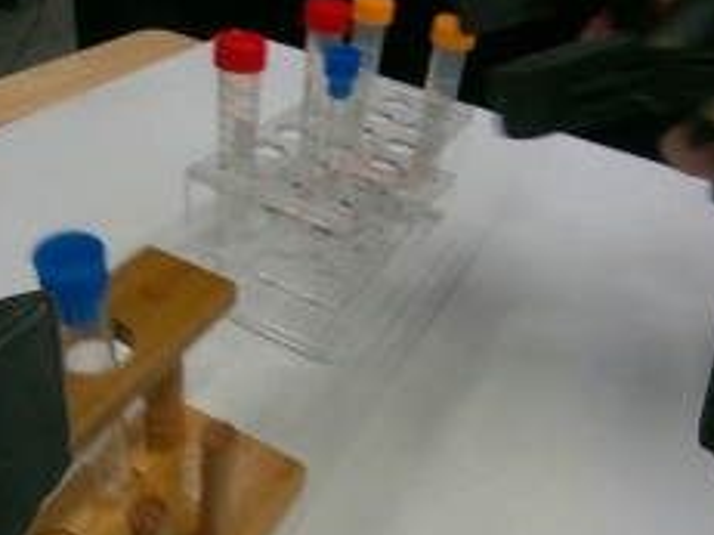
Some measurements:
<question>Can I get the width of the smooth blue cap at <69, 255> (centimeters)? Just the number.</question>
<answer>1.5</answer>
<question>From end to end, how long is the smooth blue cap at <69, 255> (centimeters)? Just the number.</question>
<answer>2.2</answer>
